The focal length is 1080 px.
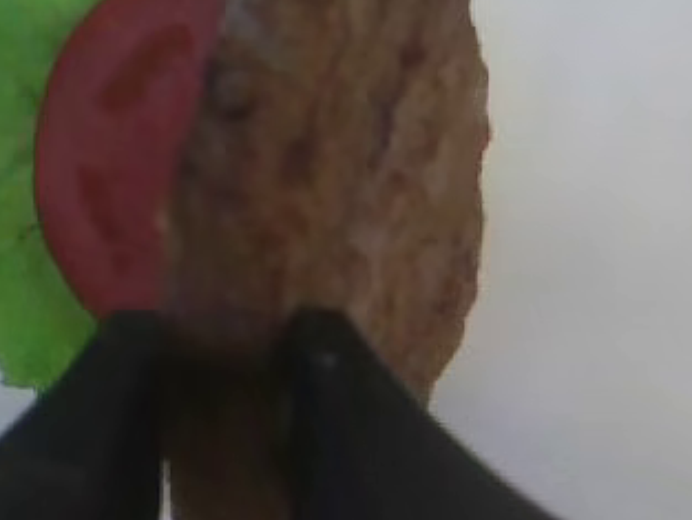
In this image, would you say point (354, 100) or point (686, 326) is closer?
point (354, 100)

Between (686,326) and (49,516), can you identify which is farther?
(686,326)

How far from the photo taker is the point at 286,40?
4.37 inches

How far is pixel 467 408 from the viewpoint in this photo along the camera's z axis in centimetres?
23.8

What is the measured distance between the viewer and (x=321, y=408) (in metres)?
0.097

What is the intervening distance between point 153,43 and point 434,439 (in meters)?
0.126

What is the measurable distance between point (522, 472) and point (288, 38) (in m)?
0.151

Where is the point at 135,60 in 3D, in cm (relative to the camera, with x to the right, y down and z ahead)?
(-3.9, -3.7, 19.7)

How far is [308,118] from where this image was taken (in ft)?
0.365

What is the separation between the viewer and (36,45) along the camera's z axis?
0.687 feet

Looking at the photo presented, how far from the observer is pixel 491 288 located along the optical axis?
0.758 feet

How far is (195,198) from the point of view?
110 millimetres

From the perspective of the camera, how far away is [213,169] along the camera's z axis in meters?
0.109

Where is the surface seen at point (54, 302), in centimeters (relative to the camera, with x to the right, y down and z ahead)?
(-6.0, 0.9, 22.0)

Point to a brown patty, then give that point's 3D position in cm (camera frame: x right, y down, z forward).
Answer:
[341,204], at (0.0, -0.6, 12.3)

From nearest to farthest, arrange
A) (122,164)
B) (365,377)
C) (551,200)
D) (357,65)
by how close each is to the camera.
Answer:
1. (365,377)
2. (357,65)
3. (122,164)
4. (551,200)

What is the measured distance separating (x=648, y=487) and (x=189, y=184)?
158 mm
